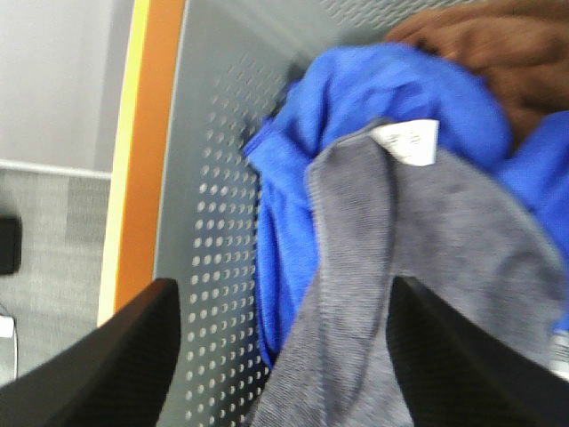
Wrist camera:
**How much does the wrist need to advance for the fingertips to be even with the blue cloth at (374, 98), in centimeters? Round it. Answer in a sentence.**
The blue cloth at (374, 98) lies ahead of the gripper tips, along the gripper axis, by 17 centimeters.

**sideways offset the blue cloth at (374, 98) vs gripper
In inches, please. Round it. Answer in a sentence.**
Compared with the fingertips, the blue cloth at (374, 98) sits off to the side by 2 inches right.

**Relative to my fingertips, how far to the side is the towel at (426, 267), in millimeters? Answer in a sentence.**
Centering the tool tip on the towel at (426, 267) calls for a sideways translation of 80 millimeters right.

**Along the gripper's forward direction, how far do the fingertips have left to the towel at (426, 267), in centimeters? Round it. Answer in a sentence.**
The axial distance from the jaws to the towel at (426, 267) is 11 centimeters.

